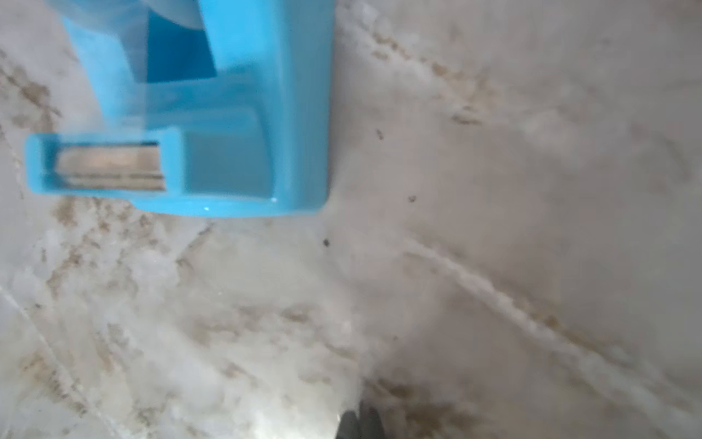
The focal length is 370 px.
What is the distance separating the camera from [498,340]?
8.5 cm

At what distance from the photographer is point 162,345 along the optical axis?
0.389 feet

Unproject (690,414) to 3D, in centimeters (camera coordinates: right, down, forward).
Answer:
(7.0, 3.7, 7.4)

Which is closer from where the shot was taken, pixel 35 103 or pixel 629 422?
pixel 629 422

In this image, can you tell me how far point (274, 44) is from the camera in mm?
70

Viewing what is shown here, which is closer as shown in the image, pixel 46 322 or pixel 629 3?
pixel 629 3

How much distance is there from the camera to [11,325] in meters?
0.14

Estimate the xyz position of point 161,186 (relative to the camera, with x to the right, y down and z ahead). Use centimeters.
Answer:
(-3.1, -0.5, 6.2)

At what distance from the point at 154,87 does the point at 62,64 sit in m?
0.07

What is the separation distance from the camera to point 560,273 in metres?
0.08

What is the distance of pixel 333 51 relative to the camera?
9.2 cm

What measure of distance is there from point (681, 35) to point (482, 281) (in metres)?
0.06

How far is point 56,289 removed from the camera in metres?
0.13

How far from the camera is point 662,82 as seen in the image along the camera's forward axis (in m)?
0.07

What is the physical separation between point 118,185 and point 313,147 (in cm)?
3.9

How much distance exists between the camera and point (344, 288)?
0.318ft

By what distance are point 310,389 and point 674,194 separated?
95 mm

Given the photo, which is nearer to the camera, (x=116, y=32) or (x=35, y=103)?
(x=116, y=32)

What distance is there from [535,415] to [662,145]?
6.0 cm

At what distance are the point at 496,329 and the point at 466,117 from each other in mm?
46

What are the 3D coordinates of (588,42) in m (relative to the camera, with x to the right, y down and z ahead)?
(0.049, -0.034, 0.075)
